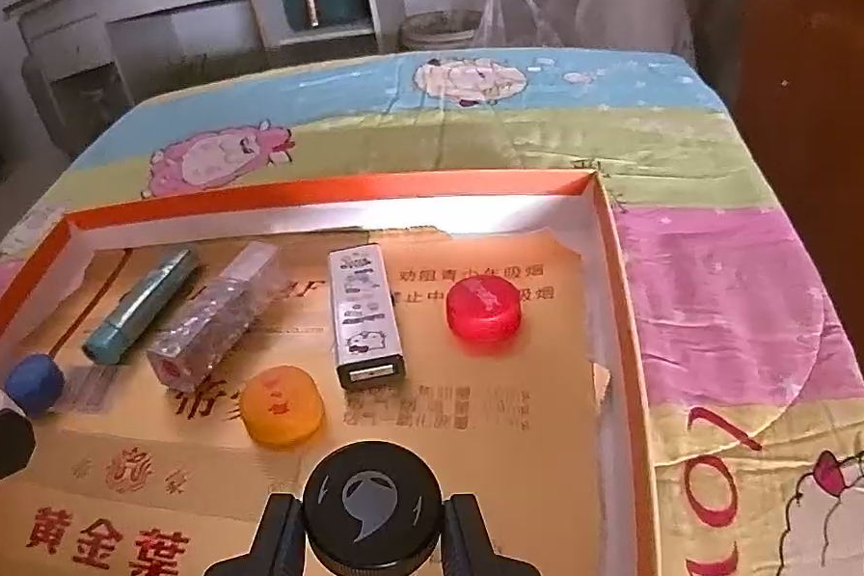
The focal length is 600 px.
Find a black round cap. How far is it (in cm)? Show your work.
Pixel: (374, 500)
Edges: (304, 512), (441, 512)
Apparent size = 441 - 304 = 137 px
Physical size ≈ 2.8 cm
Depth = focal length · physical size / apparent size = 600 · 2.8 / 137 = 12.3 cm
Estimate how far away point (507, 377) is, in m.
0.216
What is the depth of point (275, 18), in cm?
147.6
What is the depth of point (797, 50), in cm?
54.6
